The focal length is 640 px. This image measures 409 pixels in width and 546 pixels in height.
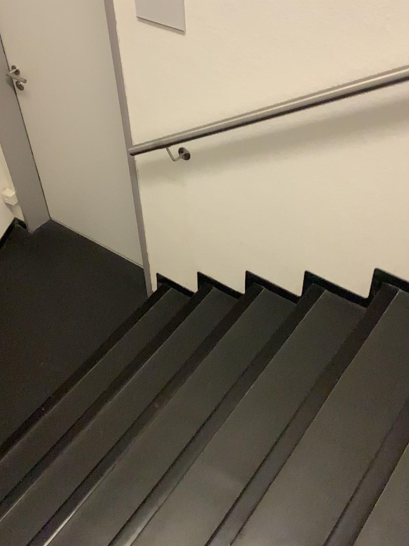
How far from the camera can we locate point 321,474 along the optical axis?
5.97ft

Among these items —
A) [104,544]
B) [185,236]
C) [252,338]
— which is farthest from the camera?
[185,236]

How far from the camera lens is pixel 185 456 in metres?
2.05

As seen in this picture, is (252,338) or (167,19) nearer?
(167,19)

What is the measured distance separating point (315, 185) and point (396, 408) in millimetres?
800

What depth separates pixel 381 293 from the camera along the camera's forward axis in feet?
7.57

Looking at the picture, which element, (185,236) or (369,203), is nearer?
(369,203)

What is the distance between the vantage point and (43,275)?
355 cm

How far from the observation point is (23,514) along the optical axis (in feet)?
7.32

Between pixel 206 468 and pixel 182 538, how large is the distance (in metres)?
0.22

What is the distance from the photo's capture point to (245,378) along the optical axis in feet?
7.67

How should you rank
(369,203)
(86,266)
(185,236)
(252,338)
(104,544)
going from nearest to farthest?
(104,544) < (369,203) < (252,338) < (185,236) < (86,266)

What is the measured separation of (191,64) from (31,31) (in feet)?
3.47

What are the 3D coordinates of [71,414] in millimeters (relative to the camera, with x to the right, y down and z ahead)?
(-553, 584, 2699)

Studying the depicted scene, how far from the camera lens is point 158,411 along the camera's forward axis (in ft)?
7.86

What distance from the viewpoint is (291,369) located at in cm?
228

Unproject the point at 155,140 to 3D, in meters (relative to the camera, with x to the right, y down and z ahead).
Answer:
(-0.20, -0.54, 2.56)

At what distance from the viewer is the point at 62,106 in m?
3.07

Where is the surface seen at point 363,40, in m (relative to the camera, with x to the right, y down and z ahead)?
(0.44, -0.65, 1.74)

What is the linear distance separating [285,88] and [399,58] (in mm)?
413

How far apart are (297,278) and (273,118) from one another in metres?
0.73

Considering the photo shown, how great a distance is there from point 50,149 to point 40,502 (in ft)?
6.07

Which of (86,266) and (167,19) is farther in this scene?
(86,266)
